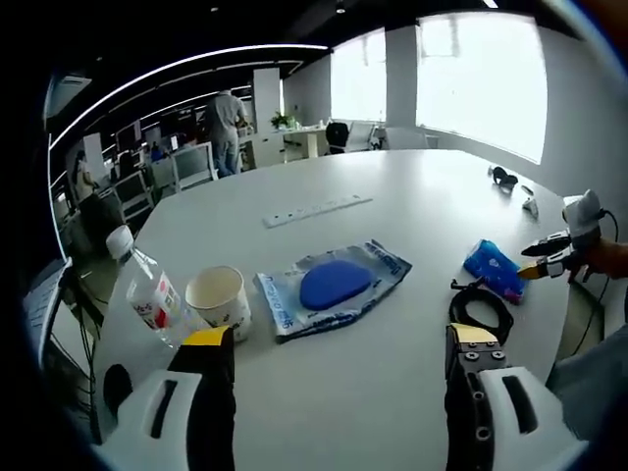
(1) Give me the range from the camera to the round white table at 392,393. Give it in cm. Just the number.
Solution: 17.0
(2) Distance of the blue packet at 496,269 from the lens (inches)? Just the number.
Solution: 11.0
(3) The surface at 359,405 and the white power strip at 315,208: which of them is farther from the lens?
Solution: white power strip at 315,208
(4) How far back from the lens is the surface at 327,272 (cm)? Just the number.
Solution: 31.4
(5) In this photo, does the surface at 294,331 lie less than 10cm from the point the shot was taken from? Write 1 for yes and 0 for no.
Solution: 0
